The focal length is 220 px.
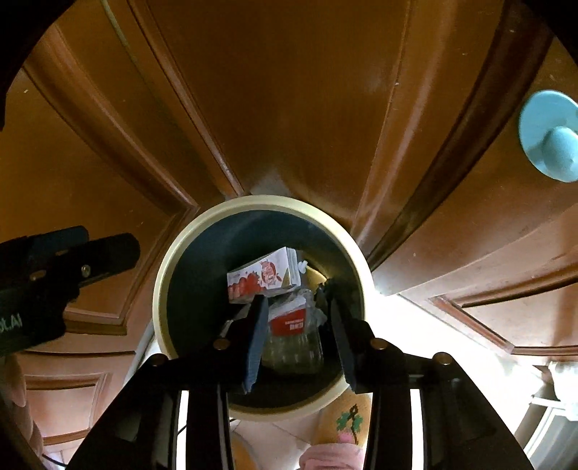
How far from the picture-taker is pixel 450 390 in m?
0.05

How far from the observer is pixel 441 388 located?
0.05 m

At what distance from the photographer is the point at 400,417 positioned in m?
0.04

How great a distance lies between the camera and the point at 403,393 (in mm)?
53

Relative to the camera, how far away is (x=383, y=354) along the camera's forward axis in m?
0.07

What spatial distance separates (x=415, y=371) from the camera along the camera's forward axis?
6.6 cm

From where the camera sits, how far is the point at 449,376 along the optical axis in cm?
5.6

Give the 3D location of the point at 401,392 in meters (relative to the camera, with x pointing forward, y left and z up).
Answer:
(0.054, -0.034, -0.047)

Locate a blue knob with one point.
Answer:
[549,135]

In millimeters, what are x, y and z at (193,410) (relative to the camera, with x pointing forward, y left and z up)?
(48, 30, -50)

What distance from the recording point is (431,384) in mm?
59
